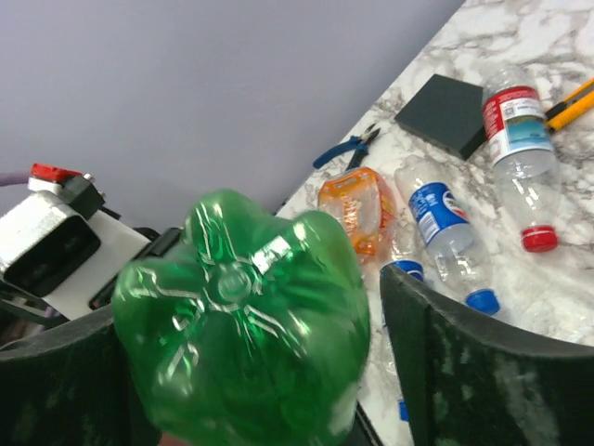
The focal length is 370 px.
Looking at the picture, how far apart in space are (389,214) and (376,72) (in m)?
0.369

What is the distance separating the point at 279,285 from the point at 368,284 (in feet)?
1.502

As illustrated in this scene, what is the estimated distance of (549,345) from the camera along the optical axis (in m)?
0.068

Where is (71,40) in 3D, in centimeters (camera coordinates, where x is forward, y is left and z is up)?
(52.7, 33.6, 27.2)

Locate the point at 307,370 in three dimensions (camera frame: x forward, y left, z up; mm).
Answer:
(76, -2, -30)

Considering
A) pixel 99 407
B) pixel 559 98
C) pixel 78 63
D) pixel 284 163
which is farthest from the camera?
pixel 284 163

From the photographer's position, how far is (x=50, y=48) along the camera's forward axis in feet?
1.715

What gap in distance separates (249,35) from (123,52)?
202 mm

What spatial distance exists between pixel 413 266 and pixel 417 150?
23.4cm

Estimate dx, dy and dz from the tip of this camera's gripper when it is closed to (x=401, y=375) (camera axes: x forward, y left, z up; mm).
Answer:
(-41, -36, -25)

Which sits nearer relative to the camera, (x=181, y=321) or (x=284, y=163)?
(x=181, y=321)

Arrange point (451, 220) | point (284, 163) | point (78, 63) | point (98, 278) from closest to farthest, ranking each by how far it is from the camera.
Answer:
point (98, 278) < point (451, 220) < point (78, 63) < point (284, 163)

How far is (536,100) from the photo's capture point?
1.368 feet

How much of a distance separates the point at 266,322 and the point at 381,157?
0.590 metres

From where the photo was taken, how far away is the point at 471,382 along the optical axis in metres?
0.063

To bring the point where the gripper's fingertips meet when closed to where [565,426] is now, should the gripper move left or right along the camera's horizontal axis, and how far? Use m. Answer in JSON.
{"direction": "right", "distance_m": 0.040}

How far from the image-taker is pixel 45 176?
7.09 inches

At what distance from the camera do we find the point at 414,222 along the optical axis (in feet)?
1.714

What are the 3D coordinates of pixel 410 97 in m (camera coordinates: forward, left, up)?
(0.656, -0.201, 0.233)

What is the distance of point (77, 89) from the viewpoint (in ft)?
1.839

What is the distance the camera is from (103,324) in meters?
0.087

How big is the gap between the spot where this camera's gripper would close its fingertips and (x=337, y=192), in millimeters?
439

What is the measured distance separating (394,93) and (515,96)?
0.985ft

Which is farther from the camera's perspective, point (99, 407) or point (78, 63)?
point (78, 63)

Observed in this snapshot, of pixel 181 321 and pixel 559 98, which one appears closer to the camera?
pixel 181 321

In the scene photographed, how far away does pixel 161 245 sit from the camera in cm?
20.5

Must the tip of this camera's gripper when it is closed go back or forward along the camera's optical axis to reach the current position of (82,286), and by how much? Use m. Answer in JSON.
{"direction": "forward", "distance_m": 0.048}
